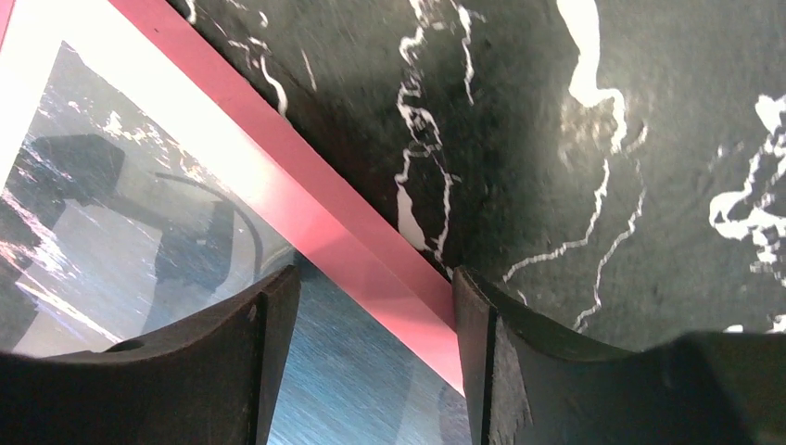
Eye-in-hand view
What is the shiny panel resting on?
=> It is on a dark, marble-patterned surface with white veins.
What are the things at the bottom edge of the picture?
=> They are two black gripper fingers.
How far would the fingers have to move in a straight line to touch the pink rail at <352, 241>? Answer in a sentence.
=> It's 2.3 centimetres.
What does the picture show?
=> A close view of a shiny flat panel with a pink edge strip on a dark, white-veined surface, with two black gripper fingers at the bottom.
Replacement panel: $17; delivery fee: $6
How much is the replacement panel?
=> The replacement panel costs $17.
